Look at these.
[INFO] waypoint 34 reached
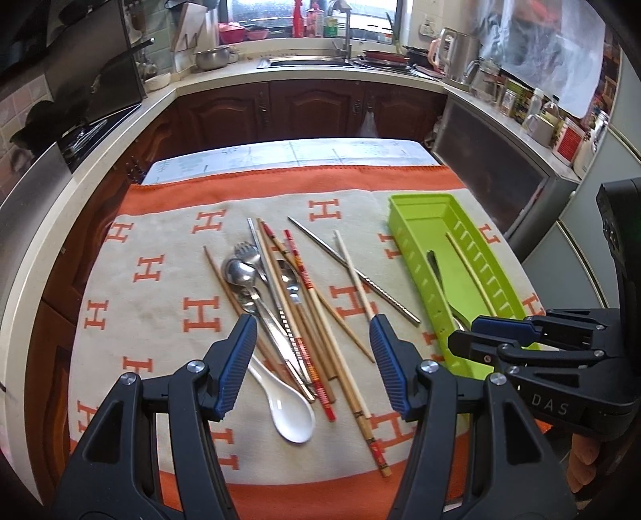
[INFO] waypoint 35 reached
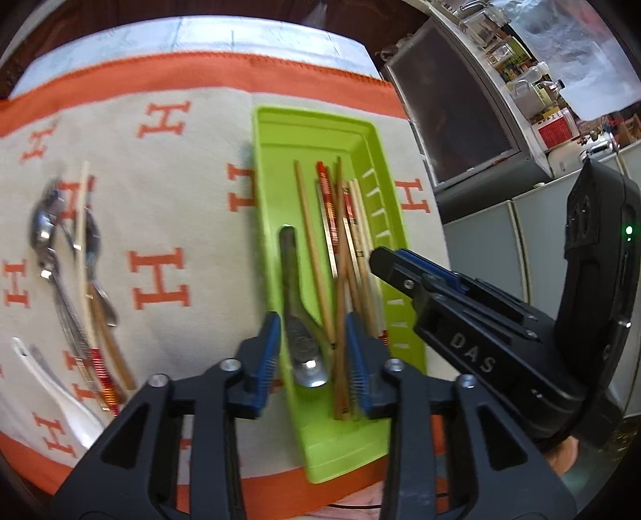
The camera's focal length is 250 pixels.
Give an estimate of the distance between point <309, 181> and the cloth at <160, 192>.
12.6 cm
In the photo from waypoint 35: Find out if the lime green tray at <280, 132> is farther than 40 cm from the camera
nope
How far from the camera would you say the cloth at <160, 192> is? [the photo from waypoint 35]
16.0 cm
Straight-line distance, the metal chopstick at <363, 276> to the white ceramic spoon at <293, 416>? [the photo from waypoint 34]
16.9 cm
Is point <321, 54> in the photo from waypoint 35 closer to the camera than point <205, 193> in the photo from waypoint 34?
yep
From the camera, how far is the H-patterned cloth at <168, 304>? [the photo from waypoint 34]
24.6 cm
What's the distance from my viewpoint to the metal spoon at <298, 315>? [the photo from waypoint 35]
17.1 cm
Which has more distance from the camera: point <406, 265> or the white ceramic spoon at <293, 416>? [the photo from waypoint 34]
point <406, 265>
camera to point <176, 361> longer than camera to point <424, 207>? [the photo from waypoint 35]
nope
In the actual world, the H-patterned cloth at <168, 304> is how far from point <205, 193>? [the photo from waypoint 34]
20.0 cm
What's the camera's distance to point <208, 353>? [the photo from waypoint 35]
15.2 cm
